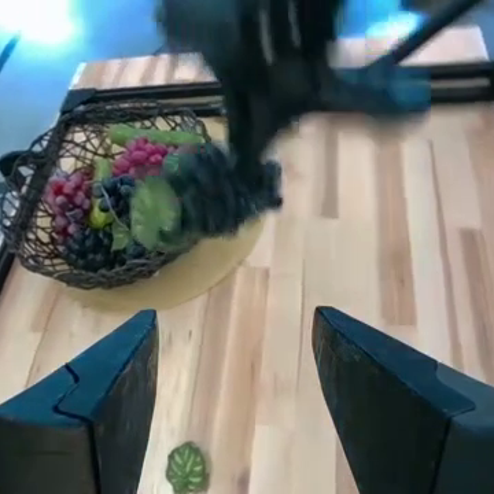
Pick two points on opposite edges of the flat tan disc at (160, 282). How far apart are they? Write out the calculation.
Actual size ≈ 24.5 cm
Edges: (89, 309), (252, 249)
Size in the image = √((252 - 89)² + (309 - 249)²) = 174 px
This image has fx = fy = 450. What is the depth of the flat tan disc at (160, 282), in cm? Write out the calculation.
Depth = focal length × actual size / size in the image = 450 × 24.5 / 174 = 63.4 cm
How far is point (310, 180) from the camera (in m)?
0.664
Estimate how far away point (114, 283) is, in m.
0.590
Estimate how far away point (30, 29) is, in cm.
282.8
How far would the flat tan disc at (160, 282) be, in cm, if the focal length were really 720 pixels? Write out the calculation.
Depth = focal length × actual size / size in the image = 720 × 24.5 / 174 = 101.4 cm
